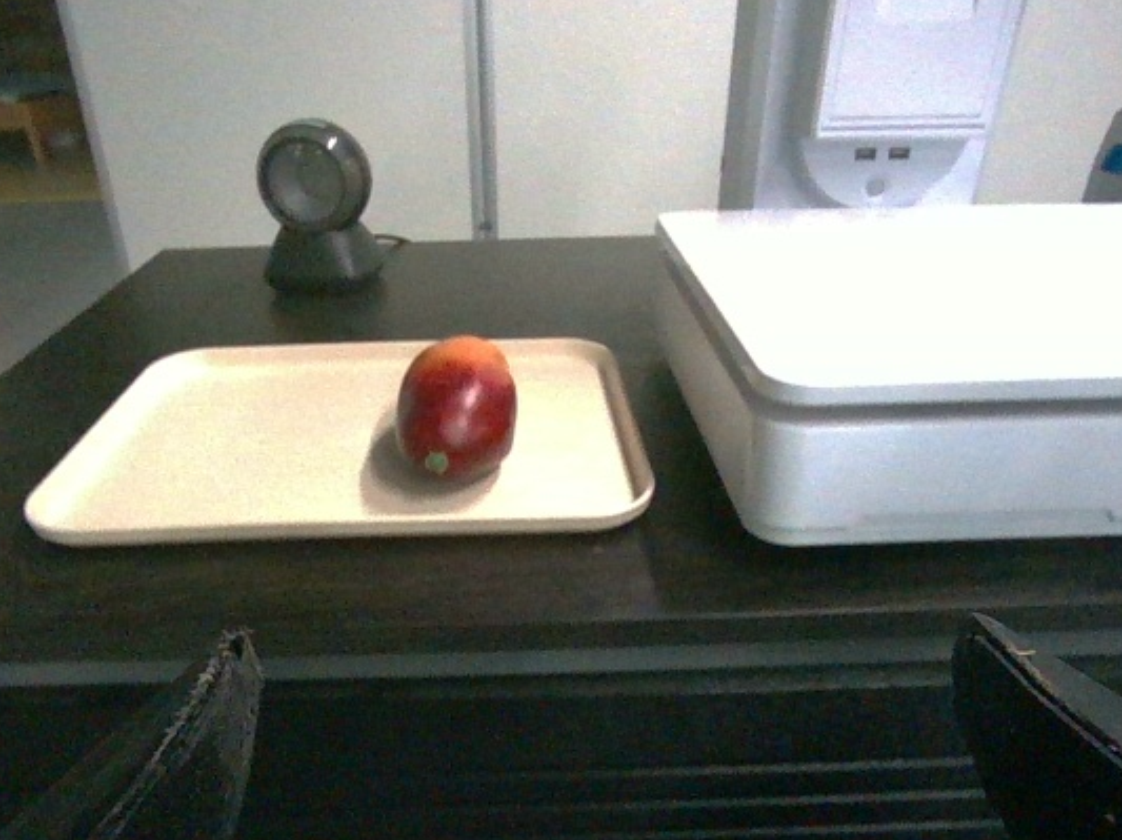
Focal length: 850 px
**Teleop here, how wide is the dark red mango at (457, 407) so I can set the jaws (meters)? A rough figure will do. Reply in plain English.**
The width across the dark red mango at (457, 407) works out to 0.06 meters.

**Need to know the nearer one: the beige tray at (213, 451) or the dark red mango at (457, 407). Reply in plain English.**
Comparing the beige tray at (213, 451) and the dark red mango at (457, 407), the smaller distance from the camera belongs to the dark red mango.

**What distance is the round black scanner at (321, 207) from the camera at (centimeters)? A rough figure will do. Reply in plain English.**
Relative to the camera, the round black scanner at (321, 207) sits at a depth of 70 centimeters.

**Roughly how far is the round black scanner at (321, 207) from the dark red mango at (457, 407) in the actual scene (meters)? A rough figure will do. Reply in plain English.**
The estimated distance from the dark red mango at (457, 407) to the round black scanner at (321, 207) is 0.38 meters.

